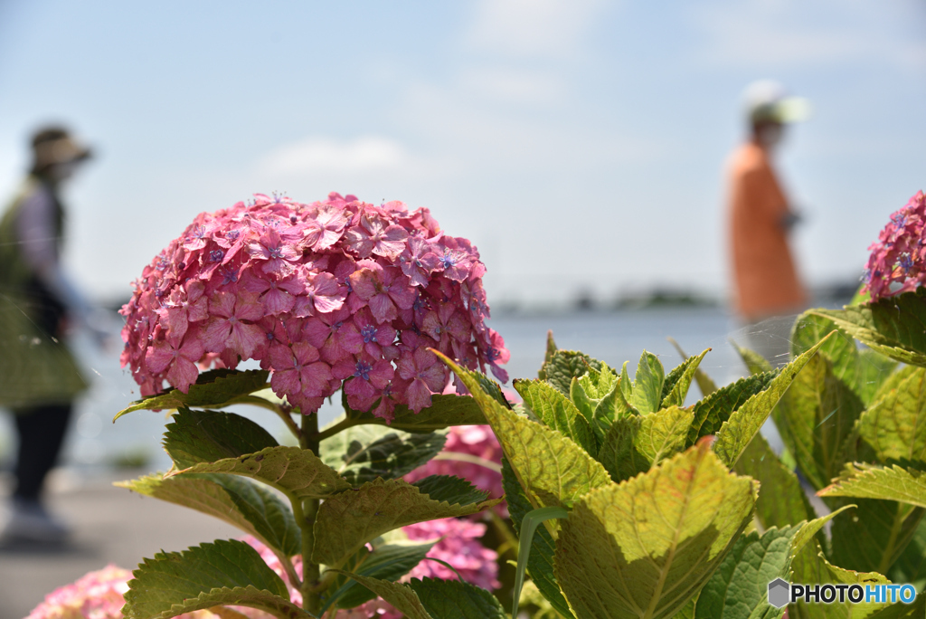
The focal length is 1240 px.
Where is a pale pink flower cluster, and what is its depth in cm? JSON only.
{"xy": [315, 302], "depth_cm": 51.8}
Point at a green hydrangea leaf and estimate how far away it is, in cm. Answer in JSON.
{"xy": [381, 514], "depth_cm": 53.1}
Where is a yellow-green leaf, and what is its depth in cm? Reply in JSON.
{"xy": [229, 505], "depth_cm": 56.6}
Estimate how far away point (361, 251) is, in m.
0.537
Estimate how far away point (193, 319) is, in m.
0.519
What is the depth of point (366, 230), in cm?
54.6
